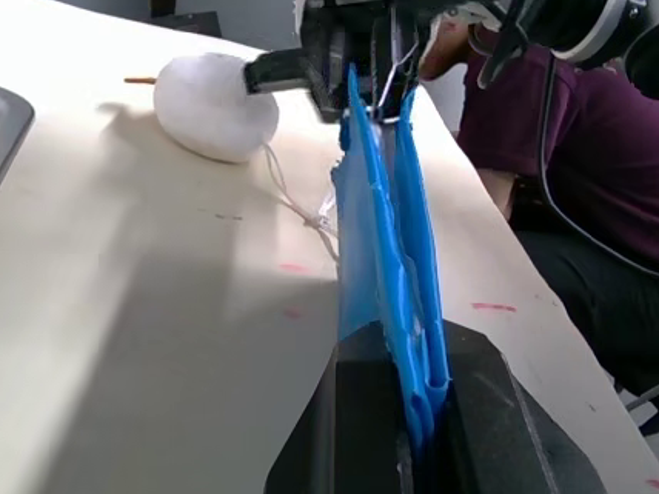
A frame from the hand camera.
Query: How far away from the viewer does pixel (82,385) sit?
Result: 0.165 meters
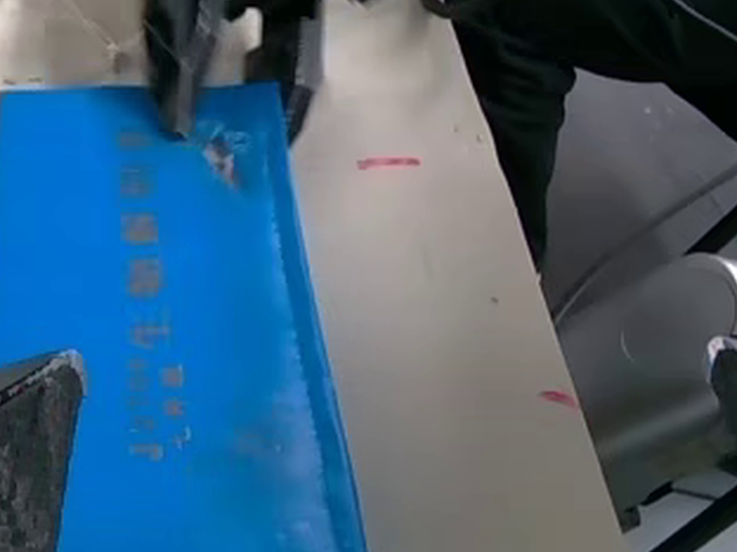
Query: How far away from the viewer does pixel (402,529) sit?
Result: 0.207 meters
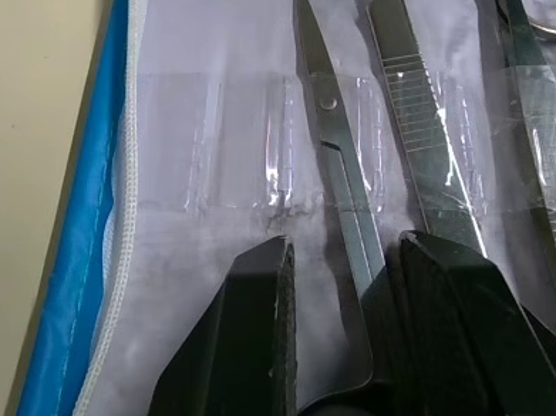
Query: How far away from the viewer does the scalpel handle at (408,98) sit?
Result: 0.116 meters
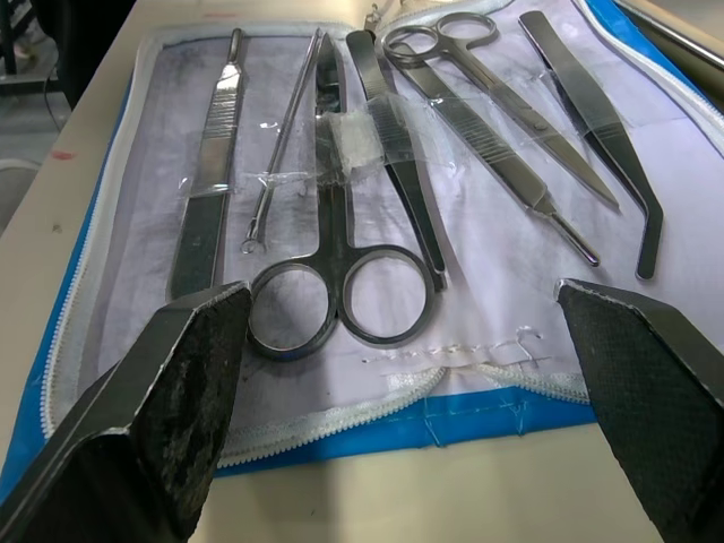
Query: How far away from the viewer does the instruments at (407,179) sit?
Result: 0.117 meters
